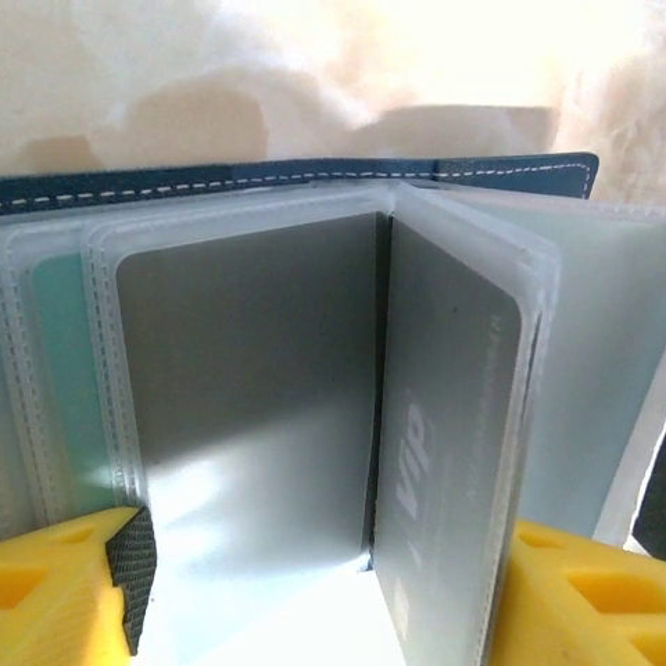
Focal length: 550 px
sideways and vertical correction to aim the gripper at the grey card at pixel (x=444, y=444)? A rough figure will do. 2 centimetres to the right / 2 centimetres up
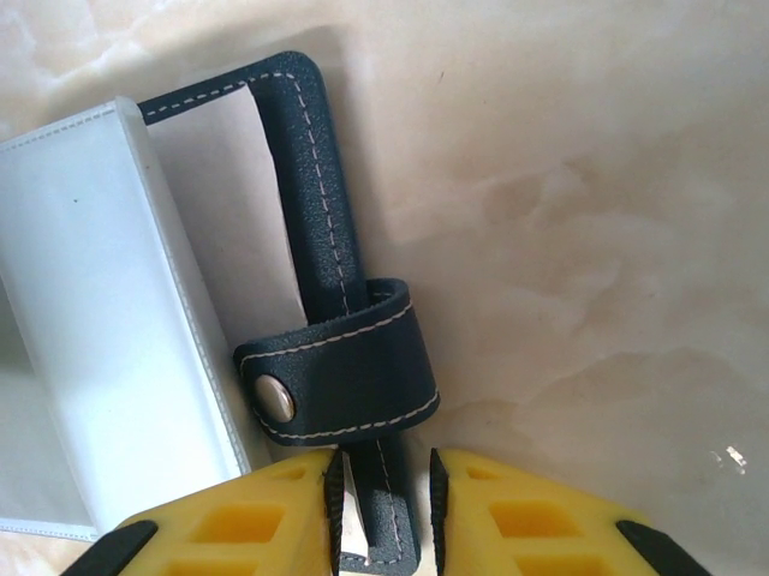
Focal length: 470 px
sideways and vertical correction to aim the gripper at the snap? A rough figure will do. 2 centimetres to the left / 2 centimetres up
